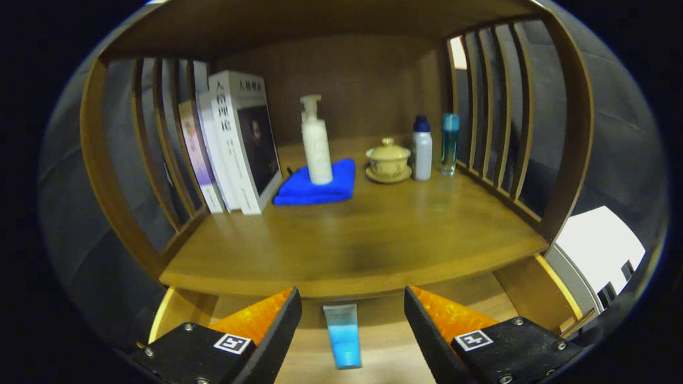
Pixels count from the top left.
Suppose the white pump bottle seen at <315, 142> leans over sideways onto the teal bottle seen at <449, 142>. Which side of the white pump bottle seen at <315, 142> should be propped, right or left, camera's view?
Right
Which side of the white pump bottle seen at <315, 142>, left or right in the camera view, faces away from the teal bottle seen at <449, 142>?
Left
